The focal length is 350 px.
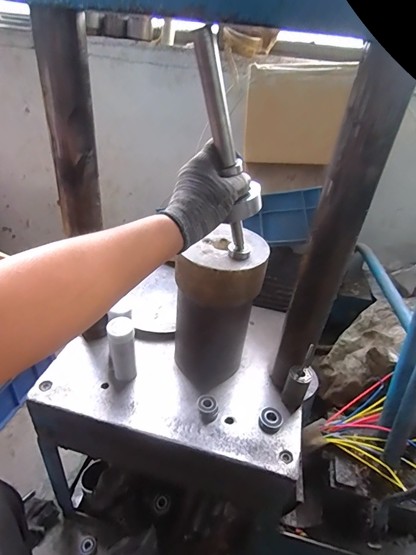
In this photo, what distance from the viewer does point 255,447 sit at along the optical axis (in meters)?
0.553

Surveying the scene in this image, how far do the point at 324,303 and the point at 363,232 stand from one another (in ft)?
2.144

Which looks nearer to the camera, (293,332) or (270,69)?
(293,332)

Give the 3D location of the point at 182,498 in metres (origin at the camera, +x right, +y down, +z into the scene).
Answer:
(-0.057, 0.488, 0.772)

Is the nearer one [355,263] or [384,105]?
[384,105]

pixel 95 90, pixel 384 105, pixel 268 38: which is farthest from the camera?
pixel 95 90

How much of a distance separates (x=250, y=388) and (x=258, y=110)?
0.595 m

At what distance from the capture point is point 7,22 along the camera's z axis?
1.052 metres

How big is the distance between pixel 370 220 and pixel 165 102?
0.700 meters

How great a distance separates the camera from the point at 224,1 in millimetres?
314

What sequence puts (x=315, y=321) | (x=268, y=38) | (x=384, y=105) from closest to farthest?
1. (x=384, y=105)
2. (x=315, y=321)
3. (x=268, y=38)

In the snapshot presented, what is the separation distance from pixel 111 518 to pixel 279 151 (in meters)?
0.928

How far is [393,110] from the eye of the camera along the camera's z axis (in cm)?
37.9

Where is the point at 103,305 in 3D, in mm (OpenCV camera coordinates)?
(-109, 29, 365)

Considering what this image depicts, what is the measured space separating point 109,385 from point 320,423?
1.345 ft

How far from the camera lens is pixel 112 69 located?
987 millimetres

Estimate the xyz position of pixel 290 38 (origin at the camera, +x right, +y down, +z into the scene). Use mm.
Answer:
(218, -634, 928)

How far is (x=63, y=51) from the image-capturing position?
44.6 cm

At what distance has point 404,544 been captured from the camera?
0.632 meters

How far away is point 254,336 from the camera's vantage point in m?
0.752

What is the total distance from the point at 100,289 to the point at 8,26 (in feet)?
3.712

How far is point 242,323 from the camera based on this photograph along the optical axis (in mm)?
603
